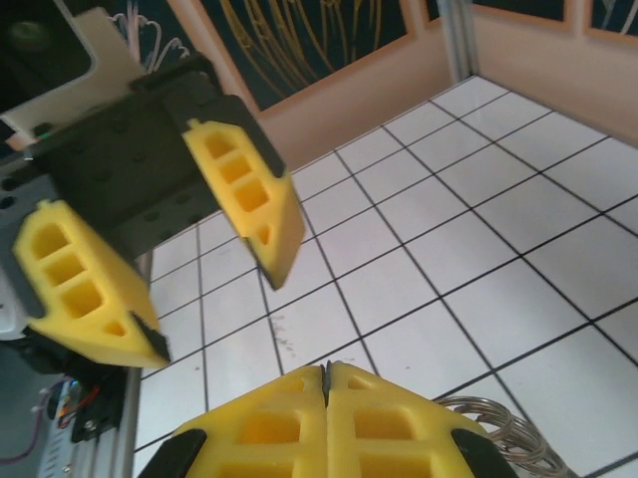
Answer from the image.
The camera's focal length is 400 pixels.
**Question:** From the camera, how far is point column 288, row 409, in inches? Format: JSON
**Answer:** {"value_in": 2.8}

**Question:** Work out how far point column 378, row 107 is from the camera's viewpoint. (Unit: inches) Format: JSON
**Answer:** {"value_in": 30.7}

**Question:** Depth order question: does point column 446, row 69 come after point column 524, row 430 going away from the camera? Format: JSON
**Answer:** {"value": true}

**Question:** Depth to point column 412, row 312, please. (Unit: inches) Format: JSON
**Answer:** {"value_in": 17.5}

